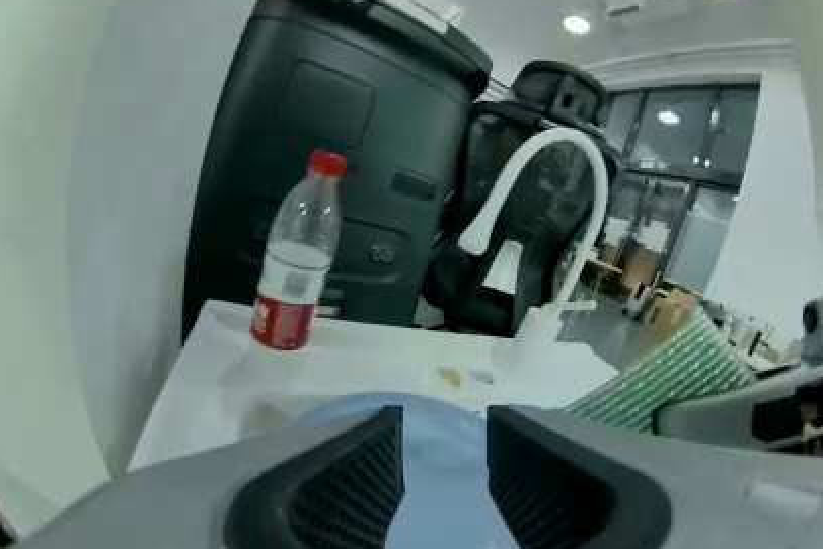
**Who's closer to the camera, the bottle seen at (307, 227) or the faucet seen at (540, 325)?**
The bottle.

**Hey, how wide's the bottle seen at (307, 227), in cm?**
6.1 cm.

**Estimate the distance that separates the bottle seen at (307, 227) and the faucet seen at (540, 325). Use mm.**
340 mm.

